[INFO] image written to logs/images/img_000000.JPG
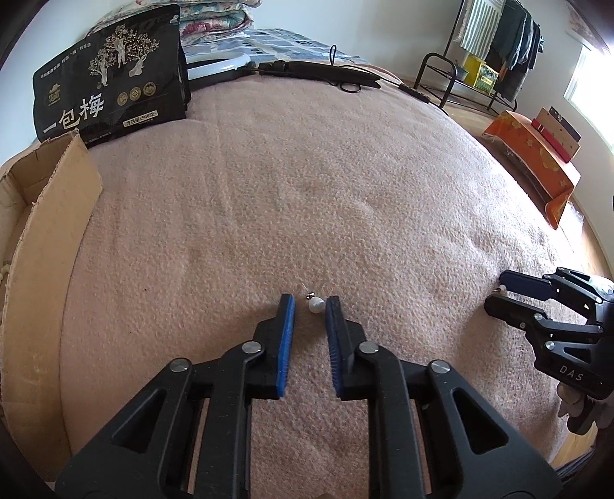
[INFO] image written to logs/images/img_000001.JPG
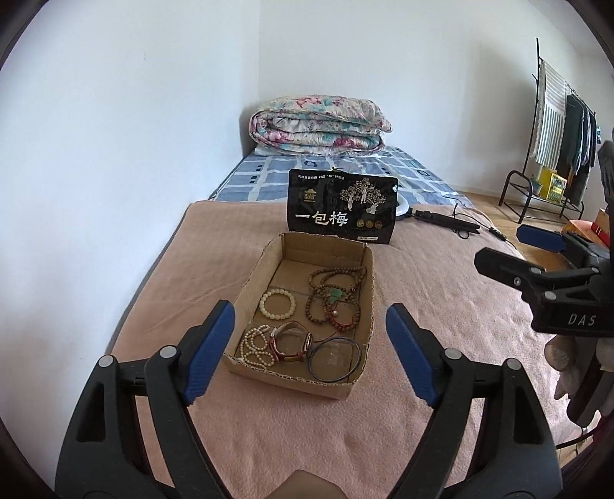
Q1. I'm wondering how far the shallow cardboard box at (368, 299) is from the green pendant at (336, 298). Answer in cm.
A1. 6.8 centimetres

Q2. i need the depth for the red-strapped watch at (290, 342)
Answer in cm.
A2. 31.0 centimetres

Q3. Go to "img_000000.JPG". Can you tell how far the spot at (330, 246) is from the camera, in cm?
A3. 14.9 centimetres

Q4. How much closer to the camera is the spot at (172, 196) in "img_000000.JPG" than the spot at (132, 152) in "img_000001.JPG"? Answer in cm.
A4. 18.1 centimetres

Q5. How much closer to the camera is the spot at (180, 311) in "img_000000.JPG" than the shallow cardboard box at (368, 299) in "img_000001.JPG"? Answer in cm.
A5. 20.9 centimetres

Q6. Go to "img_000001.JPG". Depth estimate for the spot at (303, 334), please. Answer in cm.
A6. 32.1 centimetres

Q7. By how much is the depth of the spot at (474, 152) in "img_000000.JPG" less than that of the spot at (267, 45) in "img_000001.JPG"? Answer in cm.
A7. 89.6 centimetres

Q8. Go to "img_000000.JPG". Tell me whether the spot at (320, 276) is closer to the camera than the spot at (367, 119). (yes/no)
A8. yes

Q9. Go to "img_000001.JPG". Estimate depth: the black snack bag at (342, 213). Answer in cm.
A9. 50.1 centimetres

